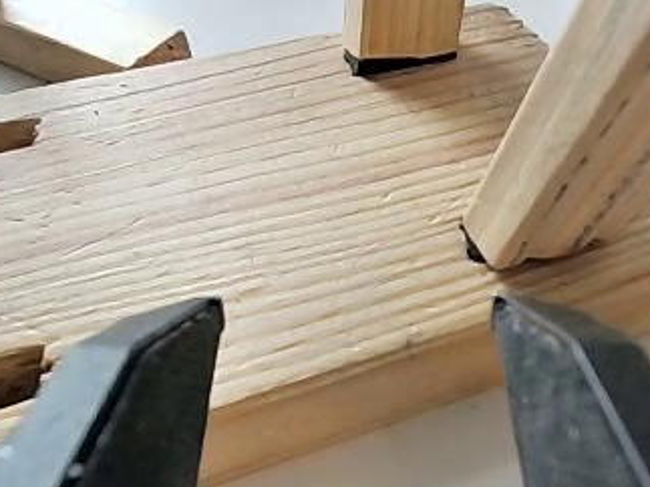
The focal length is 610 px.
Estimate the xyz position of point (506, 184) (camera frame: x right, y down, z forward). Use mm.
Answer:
(37, -12, 122)

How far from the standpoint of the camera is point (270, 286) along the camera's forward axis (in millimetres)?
135

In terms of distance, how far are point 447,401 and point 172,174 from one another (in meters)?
0.09

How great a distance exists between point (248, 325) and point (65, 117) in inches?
3.75

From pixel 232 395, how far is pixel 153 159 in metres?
0.08

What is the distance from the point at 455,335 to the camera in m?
0.12

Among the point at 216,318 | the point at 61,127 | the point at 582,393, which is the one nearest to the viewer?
the point at 582,393

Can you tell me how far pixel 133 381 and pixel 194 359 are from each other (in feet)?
0.06

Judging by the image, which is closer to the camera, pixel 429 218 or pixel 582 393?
pixel 582 393

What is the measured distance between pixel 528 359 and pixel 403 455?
5.5 centimetres

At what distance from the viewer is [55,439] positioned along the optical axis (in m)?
0.06

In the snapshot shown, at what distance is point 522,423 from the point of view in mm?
87

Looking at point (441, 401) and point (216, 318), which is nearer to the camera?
point (216, 318)

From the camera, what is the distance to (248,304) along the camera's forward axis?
131 mm

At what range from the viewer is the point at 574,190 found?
11.3 centimetres

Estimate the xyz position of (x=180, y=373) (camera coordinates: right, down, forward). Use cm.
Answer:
(-2.0, 1.8, 8.5)

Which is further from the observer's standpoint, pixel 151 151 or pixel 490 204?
pixel 151 151

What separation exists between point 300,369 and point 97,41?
0.530 ft

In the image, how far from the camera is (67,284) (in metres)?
0.14

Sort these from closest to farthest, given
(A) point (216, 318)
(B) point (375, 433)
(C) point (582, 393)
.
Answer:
(C) point (582, 393) < (A) point (216, 318) < (B) point (375, 433)

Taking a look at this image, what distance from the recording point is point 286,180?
0.523ft

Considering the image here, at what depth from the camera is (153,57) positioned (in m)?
0.22

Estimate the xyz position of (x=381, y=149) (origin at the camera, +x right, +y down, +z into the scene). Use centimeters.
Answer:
(1.5, -2.5, 16.6)
